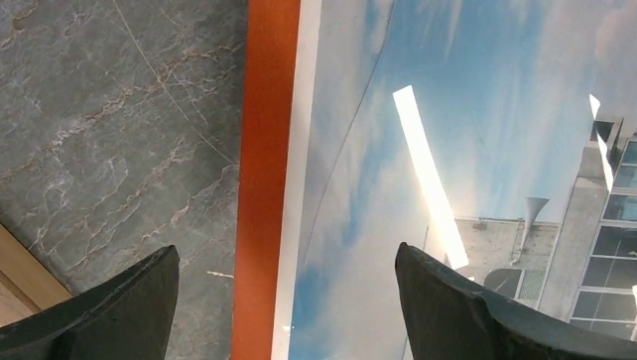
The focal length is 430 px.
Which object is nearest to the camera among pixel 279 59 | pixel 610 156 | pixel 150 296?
pixel 150 296

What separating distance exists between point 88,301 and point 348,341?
0.158 metres

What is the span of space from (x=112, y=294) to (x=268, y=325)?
0.128 metres

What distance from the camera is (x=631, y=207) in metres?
0.215

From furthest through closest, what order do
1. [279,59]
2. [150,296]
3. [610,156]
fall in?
[610,156], [279,59], [150,296]

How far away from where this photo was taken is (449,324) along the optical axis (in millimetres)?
104

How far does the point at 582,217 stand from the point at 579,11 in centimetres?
9.4

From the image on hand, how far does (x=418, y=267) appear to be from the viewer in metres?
0.129

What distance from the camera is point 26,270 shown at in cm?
19.7

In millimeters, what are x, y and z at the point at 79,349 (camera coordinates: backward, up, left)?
(-73, -31, 43)

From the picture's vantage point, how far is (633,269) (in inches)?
8.80

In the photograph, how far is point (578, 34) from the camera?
0.634 ft

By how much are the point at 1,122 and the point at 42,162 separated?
24 millimetres

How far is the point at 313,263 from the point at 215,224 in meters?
0.052

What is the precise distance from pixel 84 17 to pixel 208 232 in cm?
11.1

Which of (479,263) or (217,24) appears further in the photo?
(479,263)

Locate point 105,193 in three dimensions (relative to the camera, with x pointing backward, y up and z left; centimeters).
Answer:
(-20.2, -0.7, 10.3)

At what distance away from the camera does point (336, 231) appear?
20.6 centimetres

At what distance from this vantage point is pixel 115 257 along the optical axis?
0.211 m

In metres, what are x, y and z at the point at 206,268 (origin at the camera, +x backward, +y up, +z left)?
(-0.216, -0.045, 0.058)

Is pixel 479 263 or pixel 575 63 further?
pixel 479 263

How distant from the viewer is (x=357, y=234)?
20.9 cm
